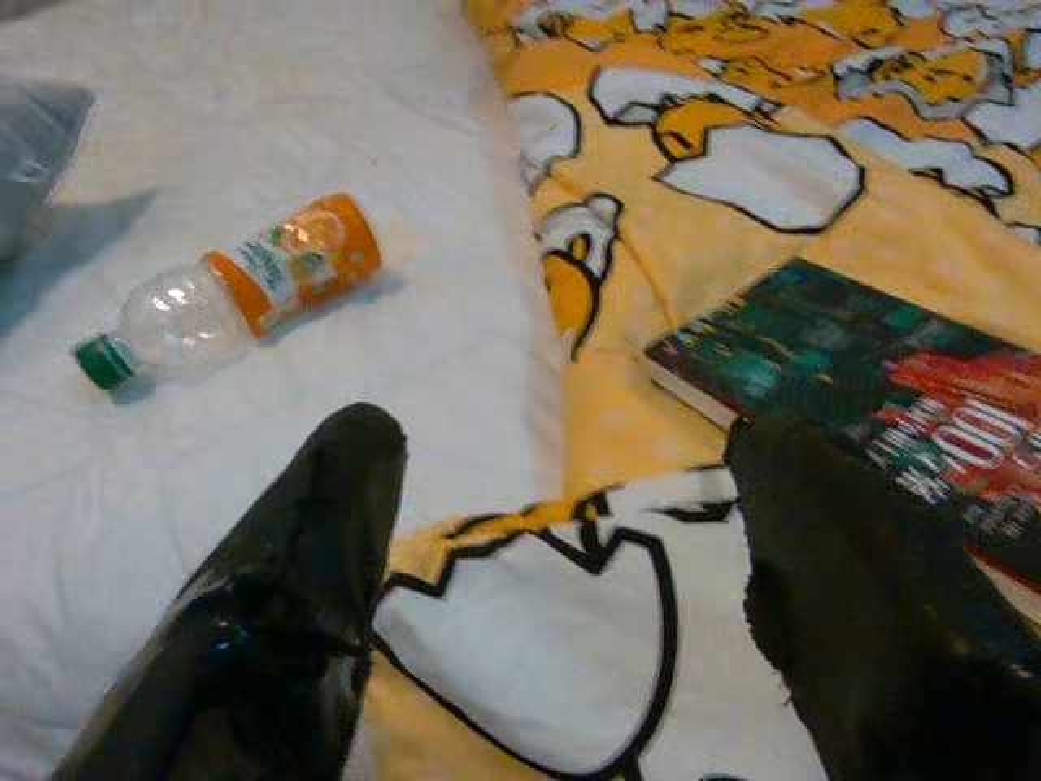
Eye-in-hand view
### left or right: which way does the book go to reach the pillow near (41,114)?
Left

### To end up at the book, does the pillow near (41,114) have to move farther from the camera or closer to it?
Closer

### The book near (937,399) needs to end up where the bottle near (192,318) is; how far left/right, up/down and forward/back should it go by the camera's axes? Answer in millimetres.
Left: 370 millimetres, up: 45 millimetres and forward: 92 millimetres

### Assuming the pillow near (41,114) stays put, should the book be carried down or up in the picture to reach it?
Up

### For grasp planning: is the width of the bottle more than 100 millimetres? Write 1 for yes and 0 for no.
0

